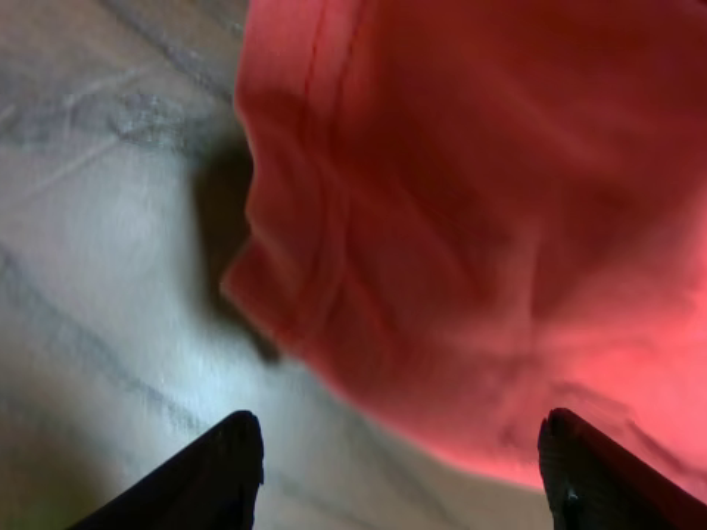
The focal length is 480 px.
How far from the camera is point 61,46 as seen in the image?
0.274ft

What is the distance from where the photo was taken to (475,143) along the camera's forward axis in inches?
3.69

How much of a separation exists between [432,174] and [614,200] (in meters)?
0.042

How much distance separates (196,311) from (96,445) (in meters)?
0.043

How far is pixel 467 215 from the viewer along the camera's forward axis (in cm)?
10.0

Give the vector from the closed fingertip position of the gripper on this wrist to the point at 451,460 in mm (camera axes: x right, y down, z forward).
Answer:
(17, 18, 31)

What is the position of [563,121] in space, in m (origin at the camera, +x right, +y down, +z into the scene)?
(0.043, -0.029, 0.093)

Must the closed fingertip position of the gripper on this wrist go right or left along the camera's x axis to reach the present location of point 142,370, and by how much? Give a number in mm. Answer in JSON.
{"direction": "left", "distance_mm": 55}

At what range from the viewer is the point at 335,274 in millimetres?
101

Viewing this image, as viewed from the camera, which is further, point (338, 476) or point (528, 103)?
point (338, 476)

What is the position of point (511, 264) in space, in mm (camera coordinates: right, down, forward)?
(36, 0, 105)

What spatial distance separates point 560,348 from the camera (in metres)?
0.116

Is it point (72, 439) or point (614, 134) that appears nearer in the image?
point (614, 134)

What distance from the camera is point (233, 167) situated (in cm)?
9.4

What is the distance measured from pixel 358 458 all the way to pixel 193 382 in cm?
4.6

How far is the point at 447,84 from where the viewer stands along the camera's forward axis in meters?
0.089

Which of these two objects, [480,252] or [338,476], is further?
[338,476]

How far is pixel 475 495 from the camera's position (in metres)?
0.134

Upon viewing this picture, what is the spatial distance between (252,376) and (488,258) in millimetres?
60

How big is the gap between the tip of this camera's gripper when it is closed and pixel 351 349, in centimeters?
2.2

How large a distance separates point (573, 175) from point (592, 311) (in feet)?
0.117

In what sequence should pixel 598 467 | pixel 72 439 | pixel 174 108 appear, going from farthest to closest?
1. pixel 72 439
2. pixel 174 108
3. pixel 598 467

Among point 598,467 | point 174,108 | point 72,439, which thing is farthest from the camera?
point 72,439

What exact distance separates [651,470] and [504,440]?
0.206 feet

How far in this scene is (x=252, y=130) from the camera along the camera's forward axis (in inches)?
3.50

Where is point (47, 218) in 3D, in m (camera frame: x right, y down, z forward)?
(-0.056, -0.009, 0.095)

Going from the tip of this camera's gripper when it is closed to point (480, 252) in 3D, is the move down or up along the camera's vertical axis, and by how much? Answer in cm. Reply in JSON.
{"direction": "up", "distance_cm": 3.7}
